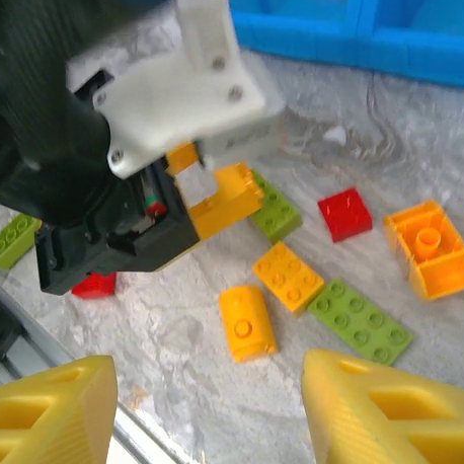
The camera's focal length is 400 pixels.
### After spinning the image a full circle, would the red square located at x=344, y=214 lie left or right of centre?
right

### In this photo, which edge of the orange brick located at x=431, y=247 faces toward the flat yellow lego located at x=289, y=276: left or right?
left

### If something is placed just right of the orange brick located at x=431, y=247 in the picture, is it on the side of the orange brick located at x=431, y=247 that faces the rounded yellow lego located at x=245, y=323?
no

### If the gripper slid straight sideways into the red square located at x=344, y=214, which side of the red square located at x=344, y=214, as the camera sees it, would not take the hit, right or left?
right

